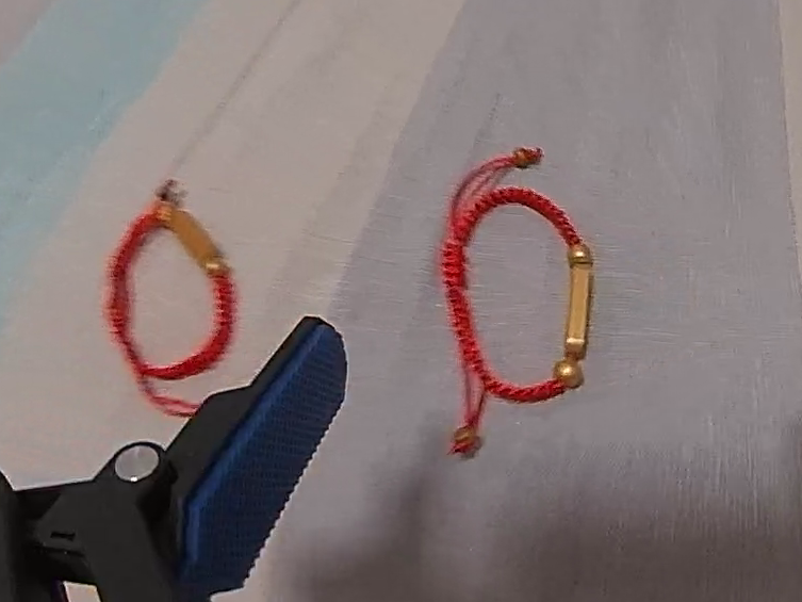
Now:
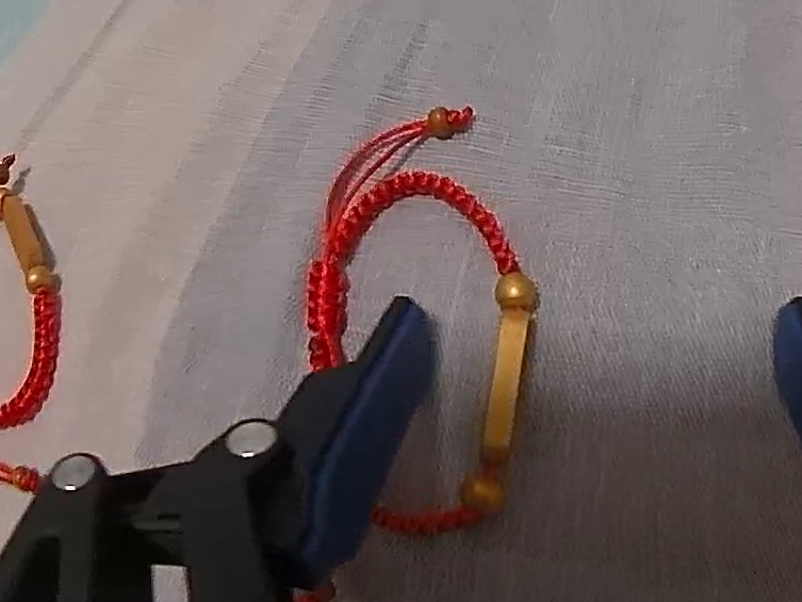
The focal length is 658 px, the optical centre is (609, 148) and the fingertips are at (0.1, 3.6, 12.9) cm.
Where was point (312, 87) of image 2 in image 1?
[423, 136]
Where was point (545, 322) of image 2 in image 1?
[598, 275]
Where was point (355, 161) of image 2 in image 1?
[465, 183]
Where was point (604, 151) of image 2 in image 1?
[630, 176]
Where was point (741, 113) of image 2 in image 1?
[718, 151]
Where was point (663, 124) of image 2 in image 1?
[669, 159]
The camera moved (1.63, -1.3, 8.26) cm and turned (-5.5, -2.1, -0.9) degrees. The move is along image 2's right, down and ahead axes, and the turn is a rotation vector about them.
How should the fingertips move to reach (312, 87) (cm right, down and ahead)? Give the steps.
Match in image 1: (423, 136)
Lens distortion: too large to triangulate
Estimated depth ≈ 15.5 cm
Right of the camera ≈ -7.6 cm
Down from the camera ≈ -1.5 cm
From the fingertips = (right, down, depth) - fingertips = (-7.6, -1.5, 15.5) - (0.1, 3.6, 12.9) = (-7.7, -5.1, 2.6) cm
Between the fingers? no
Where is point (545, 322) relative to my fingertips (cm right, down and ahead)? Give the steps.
Match in image 1: (598, 275)
Lens distortion: small
Without the rotation = (598, 275) rotated by (5.5, 2.1, 0.9) degrees = (621, 210)
Parallax in y = 210 - 322 = -112 px
Pixels from centre = 210 - 148 = 62 px
Depth = (focal length * move down - pixels from centre * move ahead) / parallax = (658 * (-1.3) - 62 * 8.26) / (-112) = (-855.4 - 512.12) / (-112) = -1367.52 / (-112) = 12.2 cm
Right of the camera = (x - centre x) * depth / focal length = (545 - 609) * 12.2 / 658 = -1.2 cm
Down from the camera = (y - centre y) * depth / focal length = (322 - 148) * 12.2 / 658 = 3.2 cm
From the fingertips = (right, down, depth) - fingertips = (-1.2, 3.2, 12.2) - (0.1, 3.6, 12.9) = (-1.3, -0.4, -0.7) cm
Between the fingers? yes
